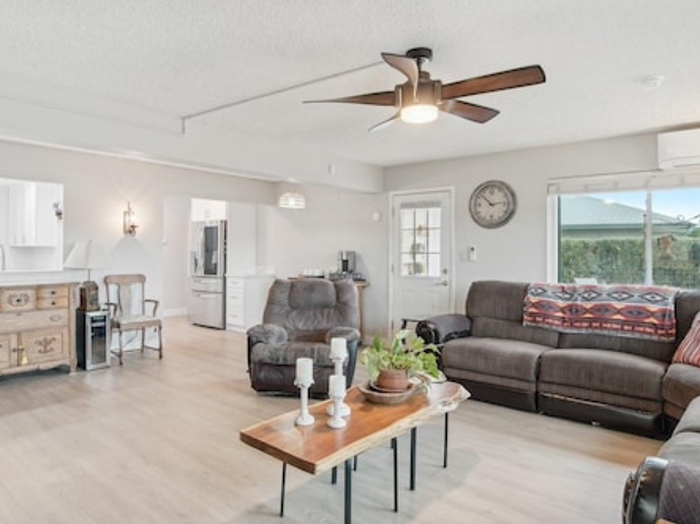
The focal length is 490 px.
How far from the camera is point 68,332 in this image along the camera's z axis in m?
5.00

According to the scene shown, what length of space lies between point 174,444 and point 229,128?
2.64m

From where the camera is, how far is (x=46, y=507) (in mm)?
2439

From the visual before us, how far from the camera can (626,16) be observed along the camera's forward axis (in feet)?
7.59

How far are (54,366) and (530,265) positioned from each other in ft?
17.0

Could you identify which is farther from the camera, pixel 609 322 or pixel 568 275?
pixel 568 275

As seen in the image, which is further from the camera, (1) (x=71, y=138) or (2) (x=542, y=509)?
(1) (x=71, y=138)

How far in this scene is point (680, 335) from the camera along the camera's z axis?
155 inches

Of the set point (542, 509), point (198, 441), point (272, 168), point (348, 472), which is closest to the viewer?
point (348, 472)

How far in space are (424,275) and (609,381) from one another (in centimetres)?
273

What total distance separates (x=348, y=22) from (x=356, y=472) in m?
2.48

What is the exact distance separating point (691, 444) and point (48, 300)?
5.27 m

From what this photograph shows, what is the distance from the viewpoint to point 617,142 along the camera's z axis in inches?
187

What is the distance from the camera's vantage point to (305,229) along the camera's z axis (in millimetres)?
7411

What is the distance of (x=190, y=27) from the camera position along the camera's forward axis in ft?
7.85

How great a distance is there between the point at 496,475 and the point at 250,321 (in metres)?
5.02

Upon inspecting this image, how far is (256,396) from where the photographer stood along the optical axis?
4.27 metres

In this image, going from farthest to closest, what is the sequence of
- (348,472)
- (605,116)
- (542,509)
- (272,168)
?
(272,168) > (605,116) > (542,509) > (348,472)

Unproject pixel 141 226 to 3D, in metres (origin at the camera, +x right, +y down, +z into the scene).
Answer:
(-2.65, -0.45, 6.06)

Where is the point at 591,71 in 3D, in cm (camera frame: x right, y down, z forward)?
(148, -117, 303)

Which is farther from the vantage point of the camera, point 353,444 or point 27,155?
point 27,155

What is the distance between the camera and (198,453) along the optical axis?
10.1ft

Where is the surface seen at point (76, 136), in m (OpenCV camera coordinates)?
(-1.95, -0.90, 3.37)
